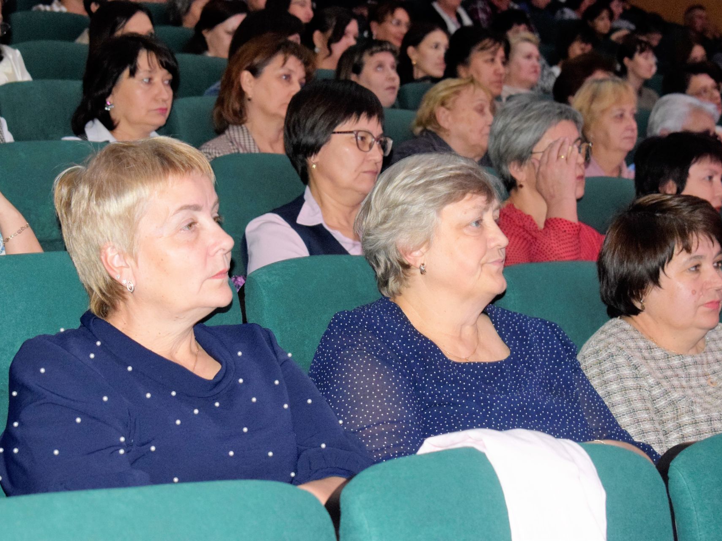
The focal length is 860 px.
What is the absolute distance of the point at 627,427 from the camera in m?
1.92

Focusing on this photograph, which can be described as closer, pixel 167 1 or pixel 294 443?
pixel 294 443

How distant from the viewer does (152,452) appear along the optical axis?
1.35m

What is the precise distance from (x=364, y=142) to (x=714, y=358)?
1136mm

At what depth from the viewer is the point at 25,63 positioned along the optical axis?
3756 millimetres

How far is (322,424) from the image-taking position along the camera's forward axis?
151 cm

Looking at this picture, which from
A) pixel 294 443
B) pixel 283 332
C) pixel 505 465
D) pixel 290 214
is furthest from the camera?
pixel 290 214

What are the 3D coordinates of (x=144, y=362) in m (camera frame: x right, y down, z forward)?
(-0.36, 0.15, 1.42)

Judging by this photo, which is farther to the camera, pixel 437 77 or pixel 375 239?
pixel 437 77

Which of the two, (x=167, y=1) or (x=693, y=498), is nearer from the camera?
(x=693, y=498)

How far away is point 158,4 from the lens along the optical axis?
5.42 metres

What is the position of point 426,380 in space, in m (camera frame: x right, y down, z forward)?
(0.13, 0.22, 1.69)

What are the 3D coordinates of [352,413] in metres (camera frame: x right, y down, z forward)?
(-0.01, 0.27, 1.58)

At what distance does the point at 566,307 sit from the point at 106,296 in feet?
3.85

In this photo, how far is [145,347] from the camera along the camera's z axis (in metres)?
1.46

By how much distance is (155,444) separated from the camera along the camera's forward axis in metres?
1.35

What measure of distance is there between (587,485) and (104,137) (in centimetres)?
226

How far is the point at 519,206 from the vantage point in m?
2.90

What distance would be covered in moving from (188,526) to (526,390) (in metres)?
1.02

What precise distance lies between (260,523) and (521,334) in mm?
1100

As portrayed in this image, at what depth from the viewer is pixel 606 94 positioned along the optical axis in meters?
3.78

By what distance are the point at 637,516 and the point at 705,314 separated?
104 centimetres

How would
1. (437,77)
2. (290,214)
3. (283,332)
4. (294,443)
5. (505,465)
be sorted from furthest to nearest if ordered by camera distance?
(437,77) > (290,214) > (283,332) > (294,443) > (505,465)
